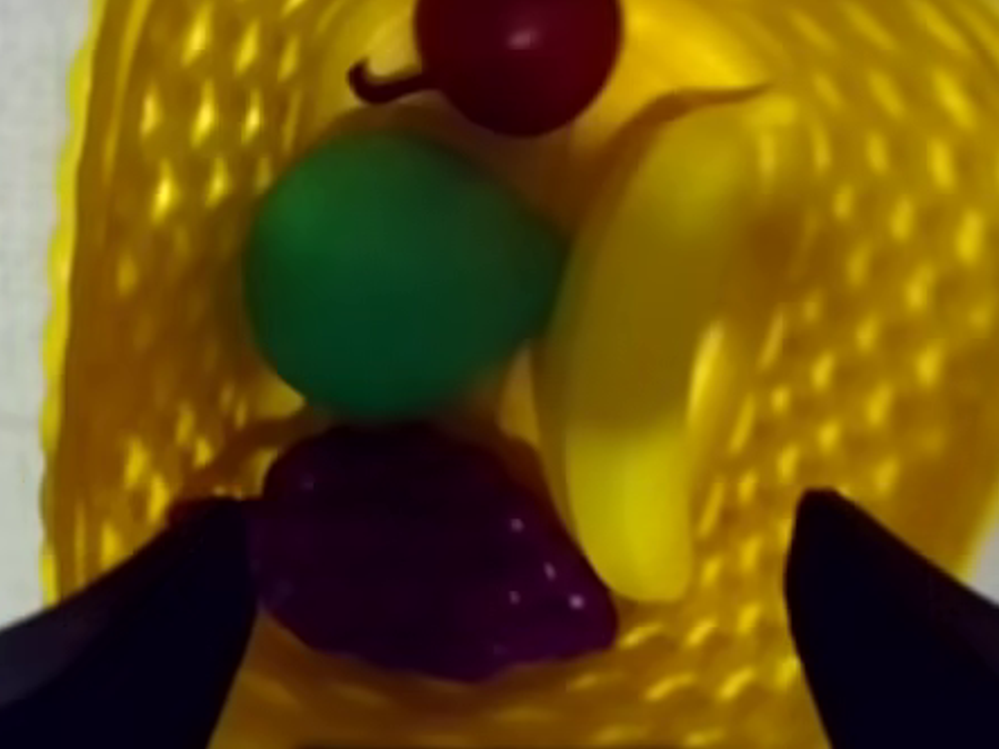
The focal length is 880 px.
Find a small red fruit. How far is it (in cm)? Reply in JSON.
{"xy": [517, 28], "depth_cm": 16.8}
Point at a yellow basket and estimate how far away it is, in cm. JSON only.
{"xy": [903, 201], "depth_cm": 19.3}
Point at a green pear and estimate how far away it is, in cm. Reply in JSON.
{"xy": [391, 276], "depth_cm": 16.9}
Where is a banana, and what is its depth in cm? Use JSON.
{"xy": [664, 357], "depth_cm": 21.1}
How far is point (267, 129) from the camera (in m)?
0.176
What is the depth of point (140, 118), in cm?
12.8
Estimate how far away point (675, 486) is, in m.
0.218
